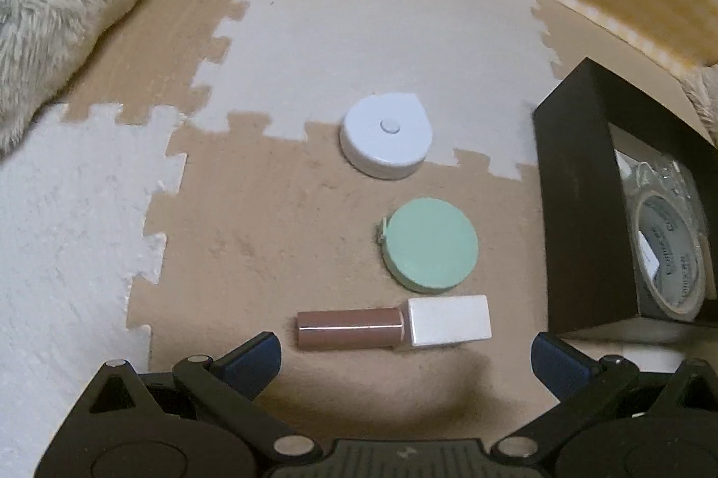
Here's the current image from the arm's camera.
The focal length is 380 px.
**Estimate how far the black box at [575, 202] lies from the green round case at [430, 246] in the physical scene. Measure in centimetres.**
9.6 centimeters

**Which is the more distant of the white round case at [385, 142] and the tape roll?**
The tape roll

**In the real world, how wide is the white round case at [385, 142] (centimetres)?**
5.4 centimeters

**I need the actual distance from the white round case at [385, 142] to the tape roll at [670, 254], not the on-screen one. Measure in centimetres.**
22.0 centimeters

